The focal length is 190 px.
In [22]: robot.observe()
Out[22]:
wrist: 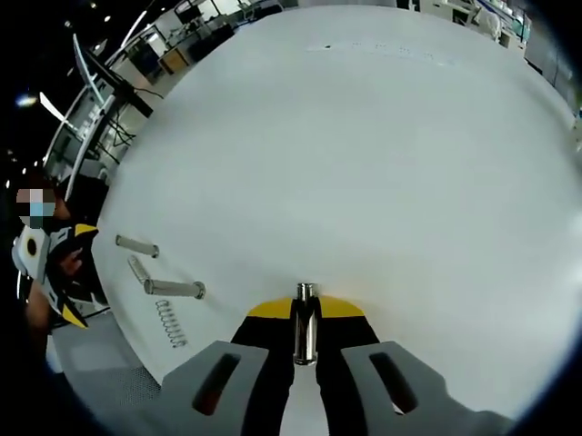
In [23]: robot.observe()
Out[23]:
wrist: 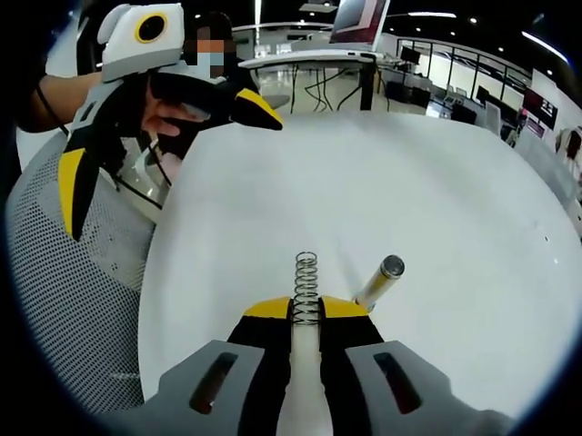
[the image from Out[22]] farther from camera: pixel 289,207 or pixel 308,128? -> Pixel 308,128
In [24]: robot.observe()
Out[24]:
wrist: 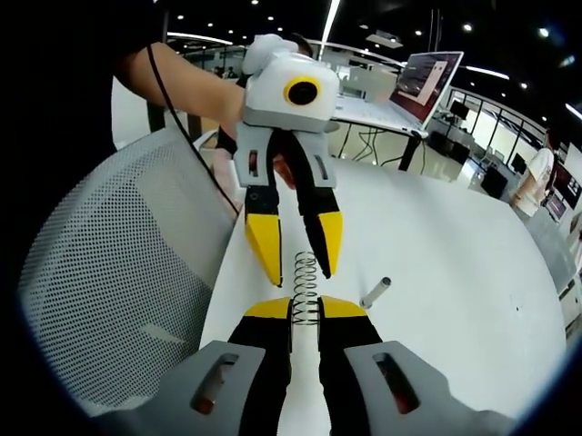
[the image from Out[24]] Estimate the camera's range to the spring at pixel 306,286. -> 13.2 centimetres
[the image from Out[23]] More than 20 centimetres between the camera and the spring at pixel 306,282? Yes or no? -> No
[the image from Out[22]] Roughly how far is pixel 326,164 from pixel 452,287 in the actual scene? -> 14.2 centimetres
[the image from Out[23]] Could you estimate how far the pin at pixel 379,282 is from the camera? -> 8.4 centimetres
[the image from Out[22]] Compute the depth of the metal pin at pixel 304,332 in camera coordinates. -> 11.0 centimetres
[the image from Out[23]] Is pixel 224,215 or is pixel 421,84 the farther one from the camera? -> Pixel 421,84
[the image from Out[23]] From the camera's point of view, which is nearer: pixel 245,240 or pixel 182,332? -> Pixel 182,332
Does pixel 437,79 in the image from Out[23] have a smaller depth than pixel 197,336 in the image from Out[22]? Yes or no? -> No
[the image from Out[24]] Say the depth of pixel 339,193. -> 38.9 centimetres
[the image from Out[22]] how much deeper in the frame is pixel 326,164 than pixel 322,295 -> 3.5 centimetres
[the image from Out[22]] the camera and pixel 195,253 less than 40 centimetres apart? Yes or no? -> Yes
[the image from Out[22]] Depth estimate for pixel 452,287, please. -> 9.8 centimetres
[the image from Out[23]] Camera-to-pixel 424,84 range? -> 335.2 centimetres
